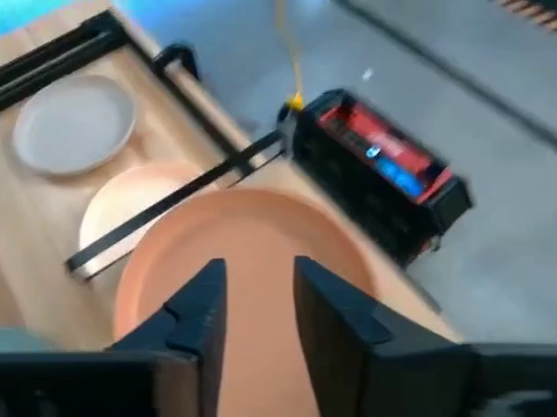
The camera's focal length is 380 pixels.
Operator: Is the gripper lined up with the tan-brown plate @ (255, 227) to within 40 millimeters?
Robot: no
Operator: Estimate how much forward motion is left before the fingertips draw even with the tan-brown plate @ (255, 227). I need it in mm.
Robot: 192 millimeters
